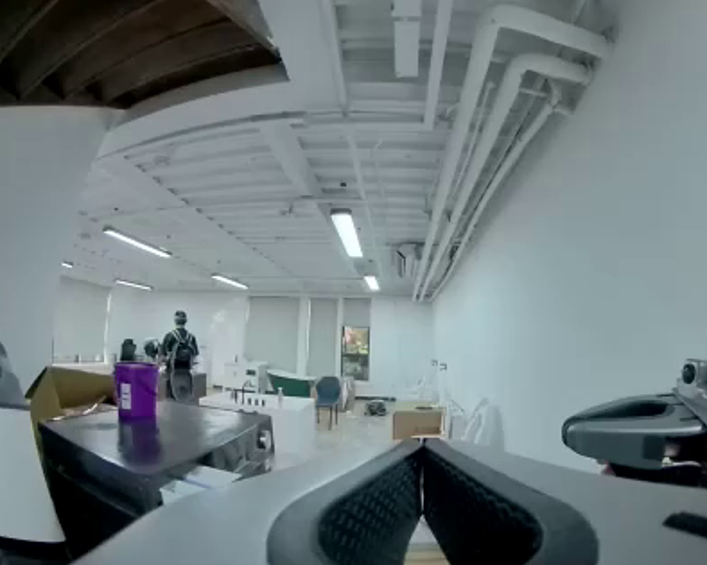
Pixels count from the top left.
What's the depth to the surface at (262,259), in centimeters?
486.5cm.
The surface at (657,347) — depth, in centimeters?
Maybe 45.9cm.
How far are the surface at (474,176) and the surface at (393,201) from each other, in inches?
The distance is about 48.3in.
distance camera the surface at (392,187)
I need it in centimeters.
Approximately 251.6cm.
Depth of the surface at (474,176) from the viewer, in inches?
It's about 63.4in away.
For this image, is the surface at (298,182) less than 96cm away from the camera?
nope
